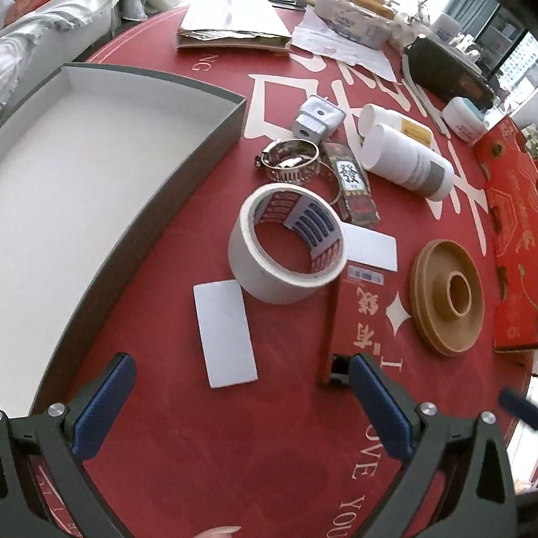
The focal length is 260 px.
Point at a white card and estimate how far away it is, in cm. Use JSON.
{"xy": [224, 333], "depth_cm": 12.7}
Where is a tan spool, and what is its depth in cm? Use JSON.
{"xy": [447, 290], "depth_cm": 13.1}
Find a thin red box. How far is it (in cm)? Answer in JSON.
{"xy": [335, 315], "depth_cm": 13.4}
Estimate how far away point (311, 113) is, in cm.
16.4
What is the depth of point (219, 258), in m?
0.146
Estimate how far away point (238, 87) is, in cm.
18.7
